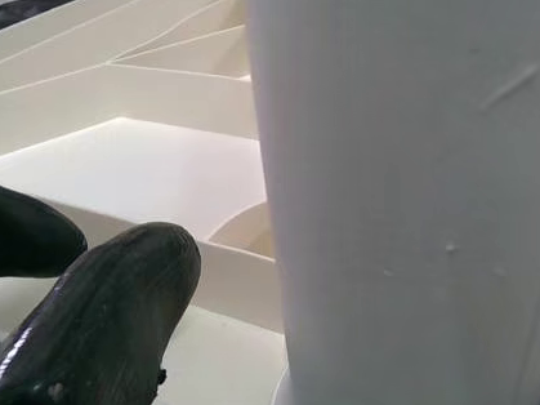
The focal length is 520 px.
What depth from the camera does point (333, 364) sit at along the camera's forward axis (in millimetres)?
66

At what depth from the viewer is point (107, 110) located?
0.296m

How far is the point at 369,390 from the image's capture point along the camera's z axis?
0.065 metres

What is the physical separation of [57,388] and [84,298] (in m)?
0.012

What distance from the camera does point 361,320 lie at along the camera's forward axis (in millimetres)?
61

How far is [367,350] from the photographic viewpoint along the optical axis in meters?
0.062

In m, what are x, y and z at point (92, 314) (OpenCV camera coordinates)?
(-0.022, 0.014, 0.066)

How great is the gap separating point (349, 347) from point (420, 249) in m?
0.017

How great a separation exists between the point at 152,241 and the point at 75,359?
0.027 metres

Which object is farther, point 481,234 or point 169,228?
point 169,228

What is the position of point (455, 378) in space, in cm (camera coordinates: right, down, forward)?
(2.2, 2.1, 6.1)

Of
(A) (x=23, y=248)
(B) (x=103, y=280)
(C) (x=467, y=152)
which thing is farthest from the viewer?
(A) (x=23, y=248)

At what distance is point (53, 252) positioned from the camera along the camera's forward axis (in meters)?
0.141

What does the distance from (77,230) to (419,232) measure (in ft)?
0.380

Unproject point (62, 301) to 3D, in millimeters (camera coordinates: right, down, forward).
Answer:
(-26, 12, 67)

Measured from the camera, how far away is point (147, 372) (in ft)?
0.253

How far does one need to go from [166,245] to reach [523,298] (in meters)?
0.055

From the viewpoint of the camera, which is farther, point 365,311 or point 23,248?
point 23,248

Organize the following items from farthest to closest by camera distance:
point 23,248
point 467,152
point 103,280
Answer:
point 23,248, point 103,280, point 467,152

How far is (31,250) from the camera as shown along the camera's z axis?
140 millimetres

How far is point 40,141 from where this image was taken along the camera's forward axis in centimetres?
29.0

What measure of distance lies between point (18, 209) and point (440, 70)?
122 mm
